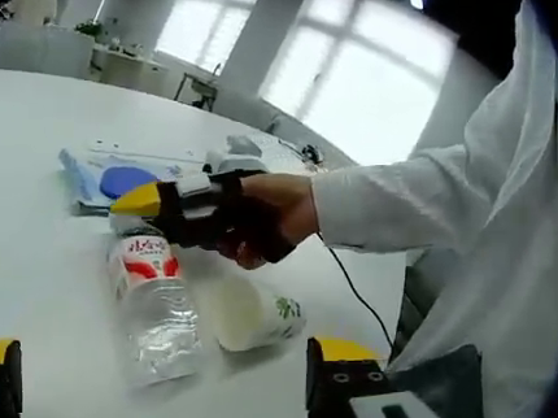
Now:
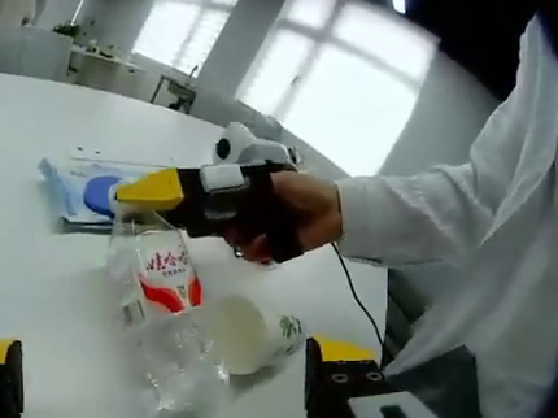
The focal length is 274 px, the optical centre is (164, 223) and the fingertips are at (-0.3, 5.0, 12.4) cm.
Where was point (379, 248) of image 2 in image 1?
[361, 235]
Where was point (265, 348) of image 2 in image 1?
[261, 328]
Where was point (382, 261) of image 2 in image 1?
[364, 247]
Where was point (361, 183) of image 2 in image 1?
[342, 174]
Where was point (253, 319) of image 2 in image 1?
[250, 301]
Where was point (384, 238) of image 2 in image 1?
[365, 224]
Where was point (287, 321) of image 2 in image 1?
[284, 302]
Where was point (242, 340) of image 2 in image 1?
[237, 320]
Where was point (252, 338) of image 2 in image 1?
[248, 318]
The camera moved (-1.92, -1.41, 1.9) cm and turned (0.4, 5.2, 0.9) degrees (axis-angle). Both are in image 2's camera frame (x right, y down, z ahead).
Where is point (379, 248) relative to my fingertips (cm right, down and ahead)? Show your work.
Same point in image 1: (361, 235)
Lens distortion: too large to triangulate
Depth by eye ~ 21.1 cm
Right of the camera ~ 21.5 cm
Down from the camera ~ 2.5 cm
Offset = (right, down, depth) - fingertips = (21.5, 2.5, 21.1) - (-0.3, 5.0, 12.4) = (21.8, -2.5, 8.7) cm
Between the fingers? no
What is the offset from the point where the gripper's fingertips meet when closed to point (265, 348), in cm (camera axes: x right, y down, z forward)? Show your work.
Same point in image 1: (261, 328)
Lens distortion: too large to triangulate
Depth by eye ~ 19.2 cm
Right of the camera ~ 8.1 cm
Down from the camera ~ 10.0 cm
Offset = (right, down, depth) - fingertips = (8.1, 10.0, 19.2) - (-0.3, 5.0, 12.4) = (8.4, 5.0, 6.8) cm
Between the fingers? no
